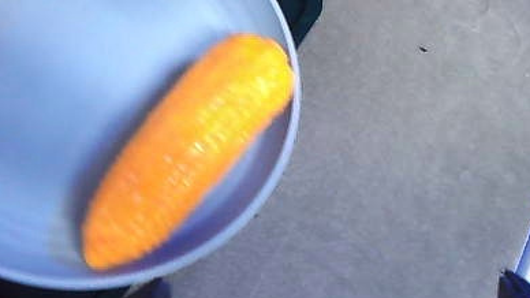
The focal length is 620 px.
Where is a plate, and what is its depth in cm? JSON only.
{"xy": [14, 59], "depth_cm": 30.4}
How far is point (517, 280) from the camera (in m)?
0.12
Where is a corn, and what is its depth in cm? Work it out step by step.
Position in the image: (189, 151)
Edges: (83, 257), (277, 43)
Size in pixels = √((277 - 83)² + (257 - 43)²) = 289 px
Physical size ≈ 14.2 cm
Distance from the camera = focal length × physical size / size in pixels = 620 × 14.2 / 289 = 30.5 cm
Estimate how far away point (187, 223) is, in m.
0.32
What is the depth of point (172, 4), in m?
0.35
